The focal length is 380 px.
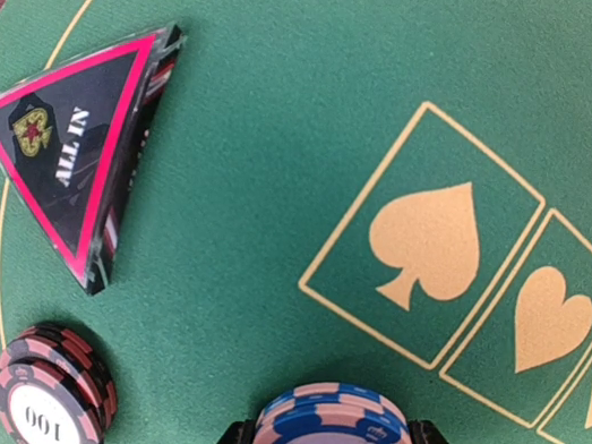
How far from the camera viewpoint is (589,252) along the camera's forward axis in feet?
0.29

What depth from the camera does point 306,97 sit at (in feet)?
0.29

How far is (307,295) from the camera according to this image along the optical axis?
92 millimetres

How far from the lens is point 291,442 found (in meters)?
0.08

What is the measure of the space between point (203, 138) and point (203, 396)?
68 mm

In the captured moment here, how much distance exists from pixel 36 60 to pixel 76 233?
5.7cm

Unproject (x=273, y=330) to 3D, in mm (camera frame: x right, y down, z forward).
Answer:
(-6, 27, 93)

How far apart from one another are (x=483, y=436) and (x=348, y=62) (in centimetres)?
11.2

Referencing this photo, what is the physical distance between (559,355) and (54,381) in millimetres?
144

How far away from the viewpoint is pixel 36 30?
9.0cm

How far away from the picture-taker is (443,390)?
0.09 meters

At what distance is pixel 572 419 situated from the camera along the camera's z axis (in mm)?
91

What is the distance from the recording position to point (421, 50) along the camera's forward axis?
86 millimetres

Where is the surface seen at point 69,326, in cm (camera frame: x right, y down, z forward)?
(-6.6, 2.9, 9.6)

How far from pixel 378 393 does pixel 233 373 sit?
0.123 ft

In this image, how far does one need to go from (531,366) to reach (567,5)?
0.359 feet

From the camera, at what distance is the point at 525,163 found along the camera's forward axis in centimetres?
8.7

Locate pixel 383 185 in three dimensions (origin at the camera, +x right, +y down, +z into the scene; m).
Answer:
(0.021, -0.009, 0.089)
